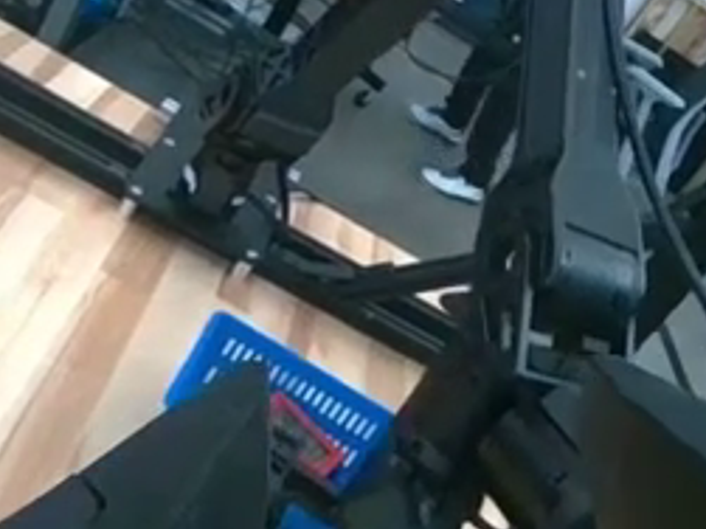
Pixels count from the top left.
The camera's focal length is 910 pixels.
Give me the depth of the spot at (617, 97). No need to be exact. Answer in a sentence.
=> The camera's distance to the spot at (617, 97) comes out to 46 cm.
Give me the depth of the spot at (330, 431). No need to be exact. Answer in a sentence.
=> The camera's distance to the spot at (330, 431) comes out to 63 cm.
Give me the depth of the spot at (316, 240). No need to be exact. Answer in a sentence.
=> The camera's distance to the spot at (316, 240) comes out to 85 cm.
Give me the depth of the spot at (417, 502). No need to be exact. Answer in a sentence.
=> The camera's distance to the spot at (417, 502) comes out to 45 cm.
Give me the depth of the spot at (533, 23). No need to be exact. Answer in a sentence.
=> The camera's distance to the spot at (533, 23) comes out to 48 cm.
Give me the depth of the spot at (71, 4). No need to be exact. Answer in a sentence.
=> The camera's distance to the spot at (71, 4) comes out to 233 cm.
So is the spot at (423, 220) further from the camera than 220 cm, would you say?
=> Yep
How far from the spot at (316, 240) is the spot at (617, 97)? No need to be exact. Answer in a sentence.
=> In the real scene, the spot at (617, 97) and the spot at (316, 240) are separated by 43 cm, point to point.
